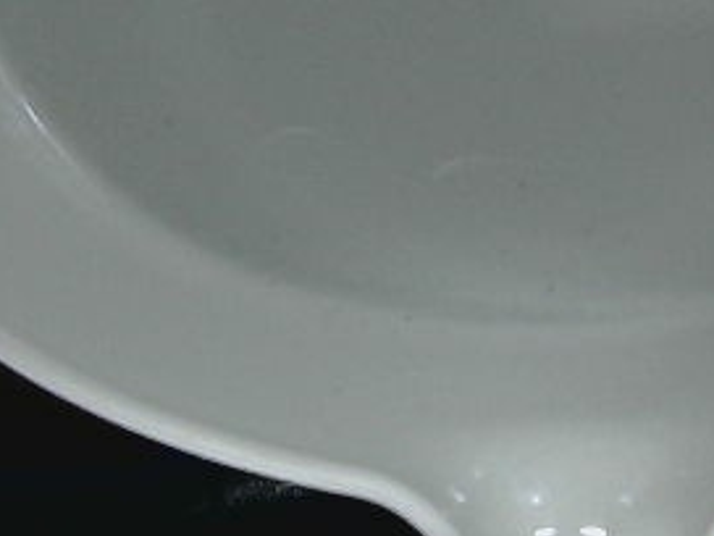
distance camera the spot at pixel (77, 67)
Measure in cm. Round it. 21 centimeters
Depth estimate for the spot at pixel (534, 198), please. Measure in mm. 204 millimeters
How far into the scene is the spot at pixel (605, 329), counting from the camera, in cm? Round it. 19 centimeters
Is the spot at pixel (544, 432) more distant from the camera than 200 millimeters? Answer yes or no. no
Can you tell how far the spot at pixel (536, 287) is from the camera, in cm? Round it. 20 centimeters
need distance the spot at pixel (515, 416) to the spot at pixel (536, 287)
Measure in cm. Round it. 4 centimeters
